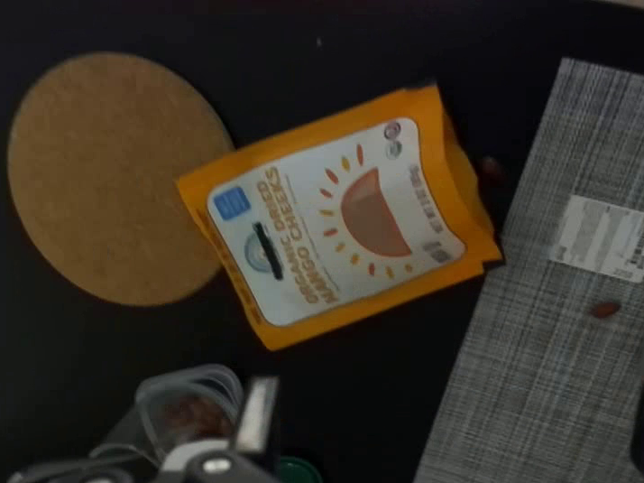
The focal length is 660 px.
What horizontal direction, left or right, takes the orange packet at x=337, y=210 to the round tan coaster at x=117, y=127 in this picture?
=> Left.
Is the orange packet at x=337, y=210 thinner than 10 cm across? Yes or no?
=> No.
Up or down in the image: which way must the round tan coaster at x=117, y=127 move to reach the orange packet at x=337, y=210?
=> Down.
